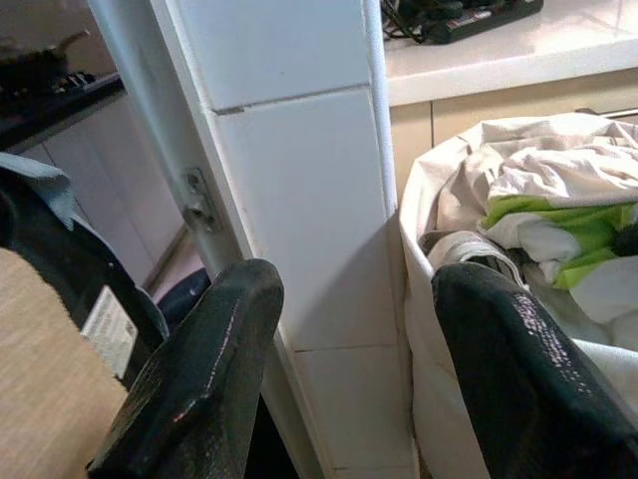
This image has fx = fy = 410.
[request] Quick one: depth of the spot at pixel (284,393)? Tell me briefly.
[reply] Looking through the camera, the spot at pixel (284,393) is about 48.4 centimeters away.
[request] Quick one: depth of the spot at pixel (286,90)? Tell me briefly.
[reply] Looking through the camera, the spot at pixel (286,90) is about 28.5 centimeters away.
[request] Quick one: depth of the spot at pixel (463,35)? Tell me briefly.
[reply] Looking through the camera, the spot at pixel (463,35) is about 59.4 centimeters away.
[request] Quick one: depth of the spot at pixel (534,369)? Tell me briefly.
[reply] Looking through the camera, the spot at pixel (534,369) is about 6.1 centimeters away.
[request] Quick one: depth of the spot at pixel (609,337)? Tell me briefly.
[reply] Looking through the camera, the spot at pixel (609,337) is about 26.0 centimeters away.
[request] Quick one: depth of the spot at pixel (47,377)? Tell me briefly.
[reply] Looking through the camera, the spot at pixel (47,377) is about 20.0 centimeters away.
